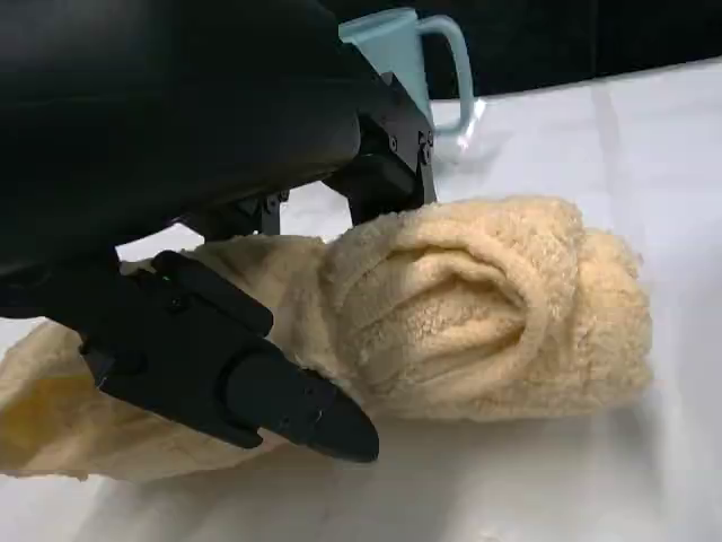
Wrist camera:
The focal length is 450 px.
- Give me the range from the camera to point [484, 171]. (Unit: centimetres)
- 29.7 cm.
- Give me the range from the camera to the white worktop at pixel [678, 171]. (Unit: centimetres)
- 22.6 cm.
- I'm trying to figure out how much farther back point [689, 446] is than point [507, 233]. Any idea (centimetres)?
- 2.2 cm.
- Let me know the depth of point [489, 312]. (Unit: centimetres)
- 10.5 cm.
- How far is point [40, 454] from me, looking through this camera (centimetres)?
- 11.6 cm.
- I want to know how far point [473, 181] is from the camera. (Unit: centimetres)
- 29.0 cm.
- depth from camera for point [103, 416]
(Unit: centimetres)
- 11.6 cm.
